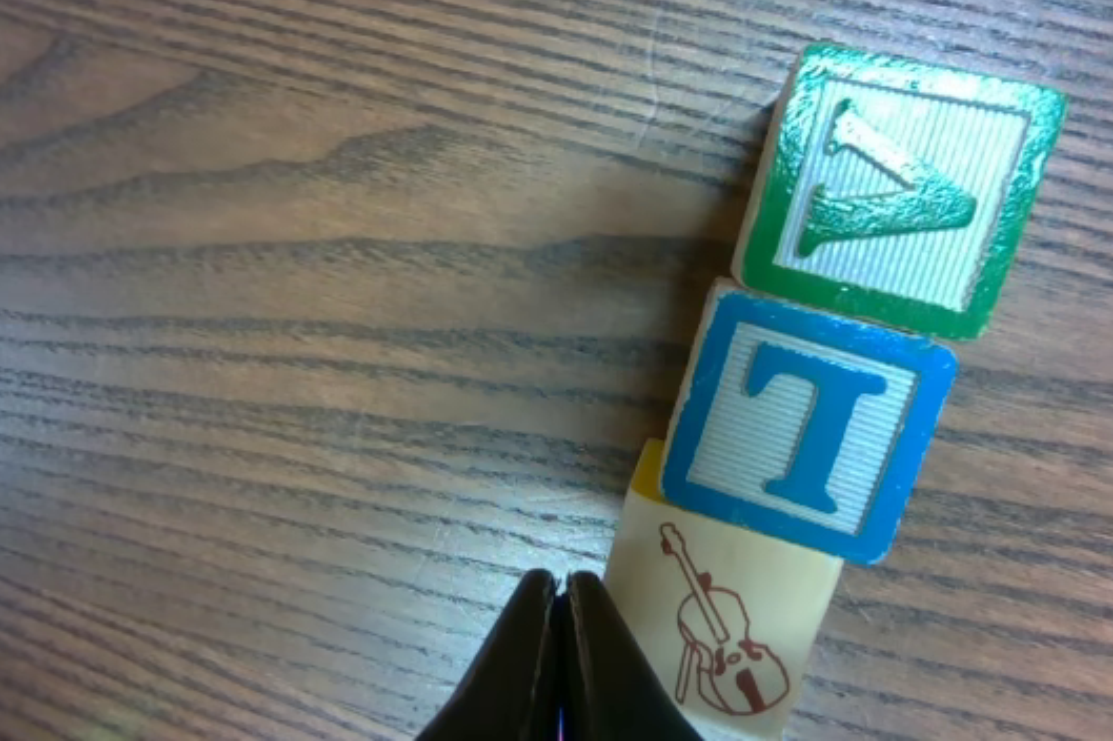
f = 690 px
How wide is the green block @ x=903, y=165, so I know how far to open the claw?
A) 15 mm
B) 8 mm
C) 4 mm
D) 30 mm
D)
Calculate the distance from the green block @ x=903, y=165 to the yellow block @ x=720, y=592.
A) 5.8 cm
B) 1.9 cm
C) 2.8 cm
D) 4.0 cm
A)
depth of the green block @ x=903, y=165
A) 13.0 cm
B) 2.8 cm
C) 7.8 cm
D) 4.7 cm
C)
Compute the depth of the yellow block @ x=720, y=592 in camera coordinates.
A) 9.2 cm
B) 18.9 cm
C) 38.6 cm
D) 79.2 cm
A)
